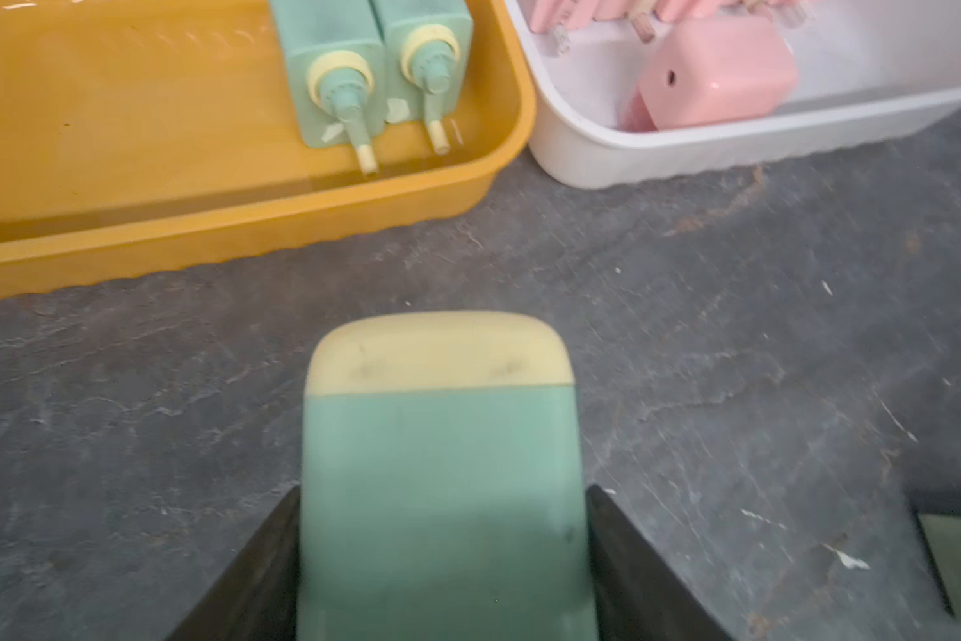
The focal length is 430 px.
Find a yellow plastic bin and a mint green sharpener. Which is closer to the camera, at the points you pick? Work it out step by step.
Yellow plastic bin: pixel (66, 132), depth ~ 27.7 cm
Mint green sharpener: pixel (424, 18), depth ~ 23.5 cm
Depths: 23.5 < 27.7
Closer: mint green sharpener
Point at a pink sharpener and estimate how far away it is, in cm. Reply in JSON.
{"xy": [719, 73], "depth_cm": 24.1}
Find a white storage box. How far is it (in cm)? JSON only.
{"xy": [911, 44], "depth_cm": 34.2}
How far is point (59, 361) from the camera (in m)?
0.230
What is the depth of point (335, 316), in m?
0.252
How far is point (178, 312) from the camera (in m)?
0.245
